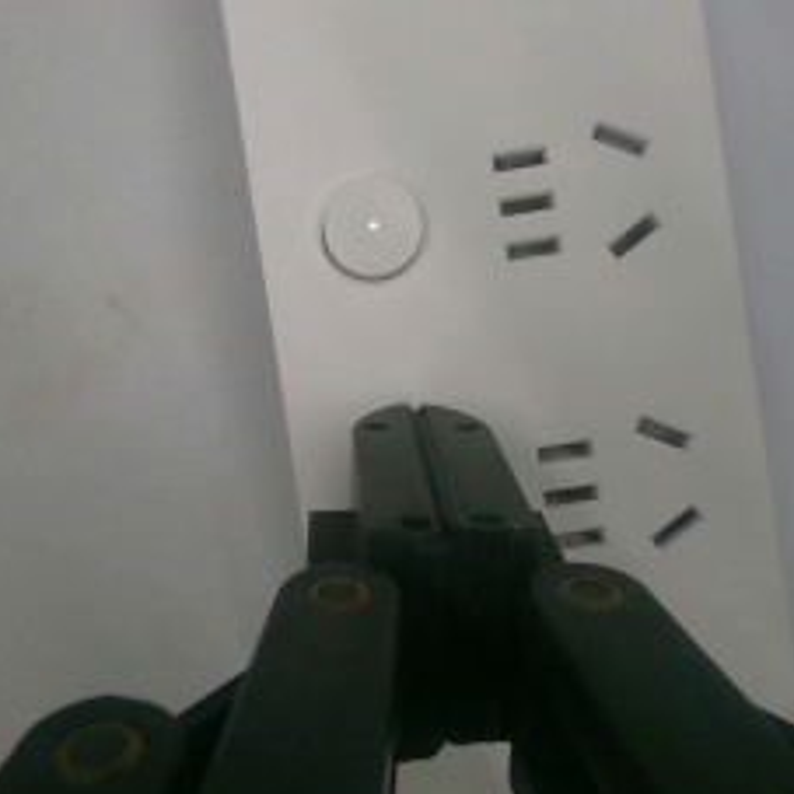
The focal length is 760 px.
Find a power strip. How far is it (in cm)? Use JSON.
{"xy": [484, 152], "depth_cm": 10.8}
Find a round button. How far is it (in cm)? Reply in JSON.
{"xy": [372, 218], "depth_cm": 10.8}
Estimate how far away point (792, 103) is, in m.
0.138
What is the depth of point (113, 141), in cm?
14.2
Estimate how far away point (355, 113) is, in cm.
10.9
